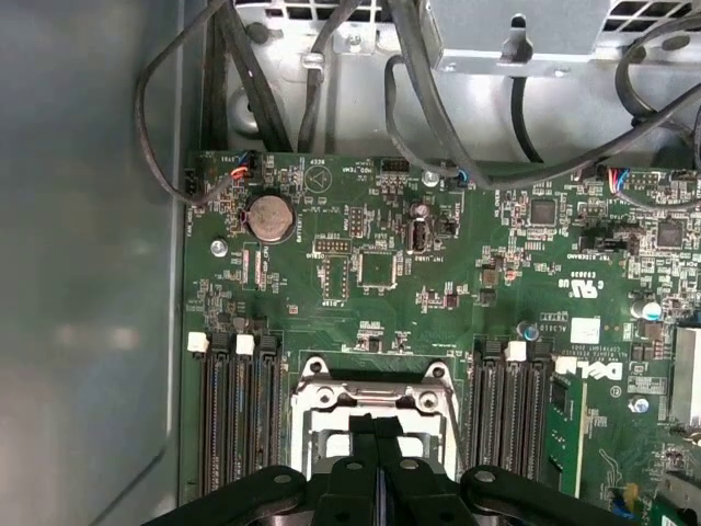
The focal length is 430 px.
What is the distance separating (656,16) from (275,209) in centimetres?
18.6

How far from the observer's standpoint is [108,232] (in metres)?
0.144

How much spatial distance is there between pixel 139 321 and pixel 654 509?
223 millimetres

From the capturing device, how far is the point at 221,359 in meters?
0.190

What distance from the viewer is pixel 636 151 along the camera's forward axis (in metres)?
0.208

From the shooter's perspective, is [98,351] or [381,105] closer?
[98,351]

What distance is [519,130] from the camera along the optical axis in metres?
0.200

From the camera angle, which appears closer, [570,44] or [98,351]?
[570,44]

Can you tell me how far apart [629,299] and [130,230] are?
0.707 feet

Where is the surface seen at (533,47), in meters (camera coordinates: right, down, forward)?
(0.049, -0.059, 0.114)

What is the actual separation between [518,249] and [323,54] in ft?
0.430

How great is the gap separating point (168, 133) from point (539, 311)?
0.601 feet

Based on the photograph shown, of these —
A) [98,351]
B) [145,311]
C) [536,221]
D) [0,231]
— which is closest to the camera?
[0,231]

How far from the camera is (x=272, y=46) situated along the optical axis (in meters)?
0.214

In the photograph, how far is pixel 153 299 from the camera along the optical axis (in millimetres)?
180

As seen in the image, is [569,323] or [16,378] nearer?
[16,378]

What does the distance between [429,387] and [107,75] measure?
173 millimetres

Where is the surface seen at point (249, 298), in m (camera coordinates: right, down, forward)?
(-0.047, 0.014, 0.201)

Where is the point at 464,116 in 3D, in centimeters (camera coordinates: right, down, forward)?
(5.6, -7.3, 20.9)

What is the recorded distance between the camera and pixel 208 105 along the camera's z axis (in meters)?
0.211

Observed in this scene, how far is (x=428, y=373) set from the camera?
0.654 feet

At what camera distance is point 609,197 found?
0.197 meters

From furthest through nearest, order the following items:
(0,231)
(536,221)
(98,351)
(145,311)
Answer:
(536,221) > (145,311) > (98,351) > (0,231)
